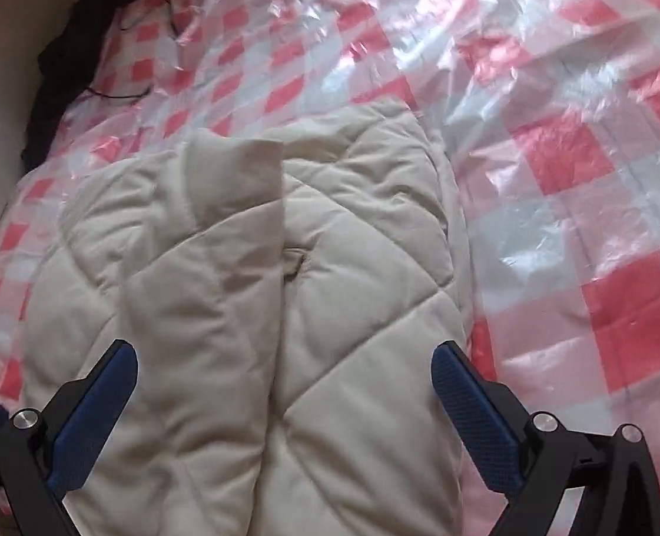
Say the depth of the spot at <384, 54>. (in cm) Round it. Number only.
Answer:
33
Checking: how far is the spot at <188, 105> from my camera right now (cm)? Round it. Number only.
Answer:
54
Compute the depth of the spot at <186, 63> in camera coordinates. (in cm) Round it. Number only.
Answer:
59
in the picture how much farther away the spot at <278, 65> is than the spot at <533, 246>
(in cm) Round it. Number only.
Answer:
27
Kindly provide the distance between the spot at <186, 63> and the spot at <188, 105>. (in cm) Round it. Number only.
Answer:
15
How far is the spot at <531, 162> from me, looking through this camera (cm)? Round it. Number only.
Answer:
20
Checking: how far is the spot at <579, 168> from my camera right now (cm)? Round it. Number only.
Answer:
18
